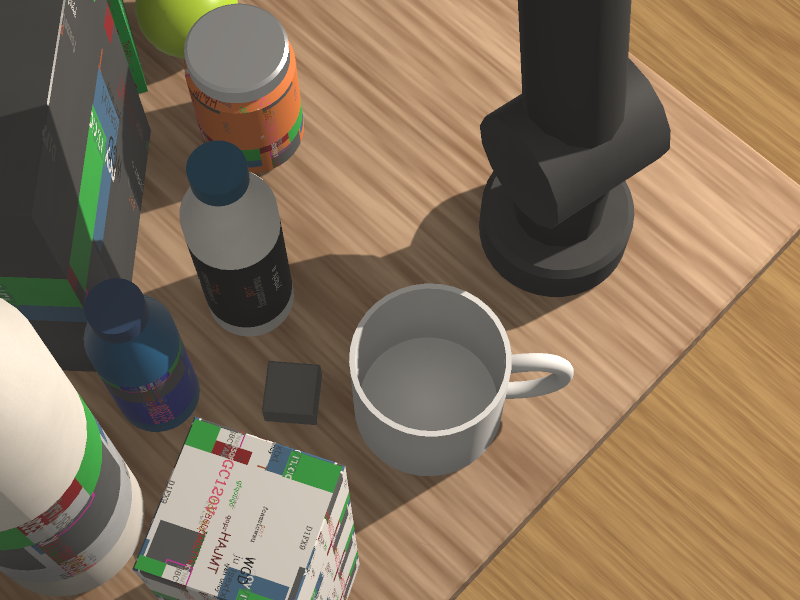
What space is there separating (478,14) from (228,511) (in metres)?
0.450

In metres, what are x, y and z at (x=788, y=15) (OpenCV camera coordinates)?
(0.542, -0.397, 1.950)

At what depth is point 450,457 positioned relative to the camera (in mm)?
767

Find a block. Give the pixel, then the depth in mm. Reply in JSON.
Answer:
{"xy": [292, 392], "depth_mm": 794}

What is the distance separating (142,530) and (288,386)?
11.5cm

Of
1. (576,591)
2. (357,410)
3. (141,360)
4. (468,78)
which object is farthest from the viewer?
(576,591)

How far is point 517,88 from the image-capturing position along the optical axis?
893mm

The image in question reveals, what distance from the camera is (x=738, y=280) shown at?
0.842 meters

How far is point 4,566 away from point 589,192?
353mm

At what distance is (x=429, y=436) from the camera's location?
725 millimetres

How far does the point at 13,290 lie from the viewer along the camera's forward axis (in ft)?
2.322

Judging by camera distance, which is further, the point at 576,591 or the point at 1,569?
the point at 576,591

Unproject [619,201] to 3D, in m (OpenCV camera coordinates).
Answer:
(0.129, -0.058, 0.824)

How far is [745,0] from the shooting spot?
1959mm

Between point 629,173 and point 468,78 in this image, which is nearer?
point 629,173

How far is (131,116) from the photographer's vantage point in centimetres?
82.3

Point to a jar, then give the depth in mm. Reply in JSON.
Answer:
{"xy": [245, 84], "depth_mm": 780}

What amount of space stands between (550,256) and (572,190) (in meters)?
0.100

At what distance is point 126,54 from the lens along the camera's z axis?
2.786 feet
